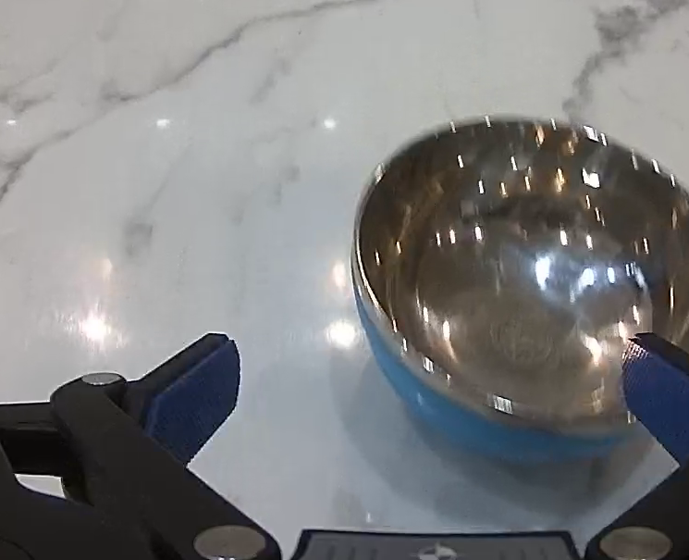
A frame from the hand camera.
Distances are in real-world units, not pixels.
Input: How far is the spot at (x=83, y=315) from the spot at (x=34, y=78)? Tell me briefly.
Output: Close to 7.1 inches.
Input: What's the camera depth reading for the spot at (x=130, y=133)? Tell me briefly.
Output: 13.4 inches, roughly.
Input: Is the spot at (x=662, y=116) further away from the camera than the spot at (x=187, y=495)?
Output: Yes
Input: How far off is the spot at (x=167, y=164) from whoever took this picture? Answer in a sentence.
Output: It's about 12.9 inches away.
